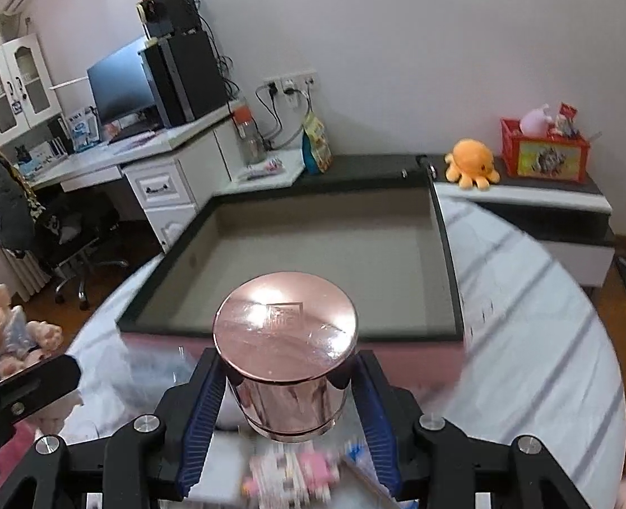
Prompt: please estimate depth for the shiny rose-gold jar @ (287,354)
Reply in plain English.
Response: 9.4 centimeters, roughly.

Prompt: Tell me the distance between the camera and the point at (444,452). Reply in plain English.
Response: Roughly 6.1 centimeters from the viewpoint.

Prompt: Work out whether the figurine @ (7,331) or the box @ (158,292) is the more distant one. Reply in plain English.
Response: The box is further.

Prompt: The point at (190,119) is less than 100 centimeters from camera, true? Answer yes or no.
Response: No

Prompt: Is the point at (120,59) farther from the camera than the point at (374,284)? Answer yes or no.
Response: Yes

Prompt: Tell me how far into the scene the point at (15,187) sits, measured from the camera. Reply in plain English.
Response: 121.2 centimeters from the camera.

Prompt: What is the distance between the shiny rose-gold jar @ (287,354) and the box @ (158,292), measured point to point? Reply in plain English.
Response: roughly 27.6 centimeters

